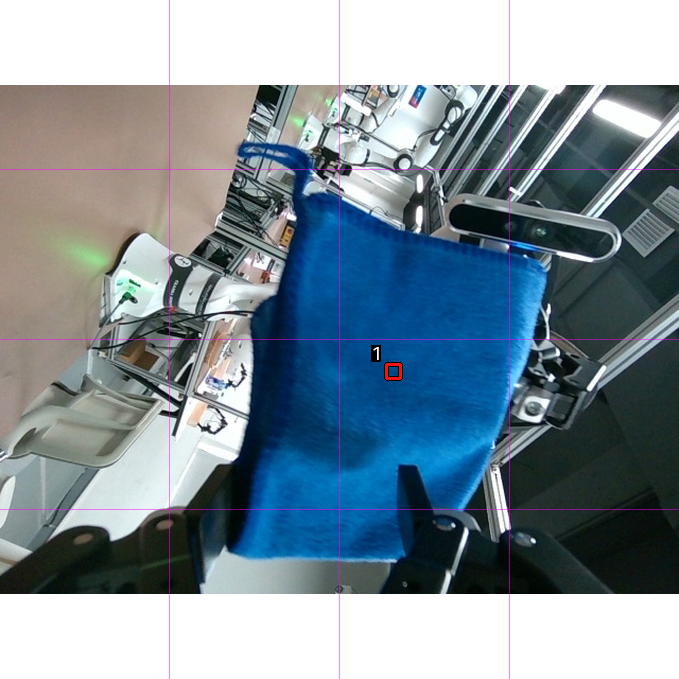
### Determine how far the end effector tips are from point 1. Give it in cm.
The fingertips are 6.0 centimeters from point 1.

